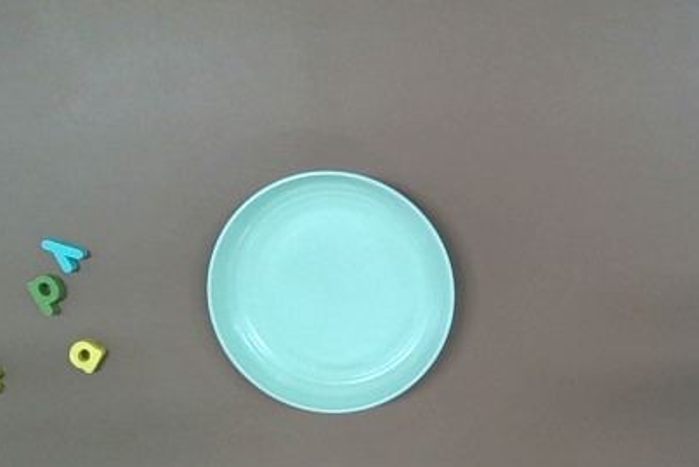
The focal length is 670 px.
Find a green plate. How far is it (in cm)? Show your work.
Pixel: (328, 292)
Edge pixels: (207, 291), (455, 291)
Apparent size = 455 − 207 = 248 px
Actual size ≈ 20.0 cm
Depth = focal length × actual size / apparent size = 670 × 20.0 / 248 = 54.0 cm
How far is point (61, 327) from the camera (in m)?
0.575
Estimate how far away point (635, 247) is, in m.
0.555
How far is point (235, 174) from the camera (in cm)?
55.0
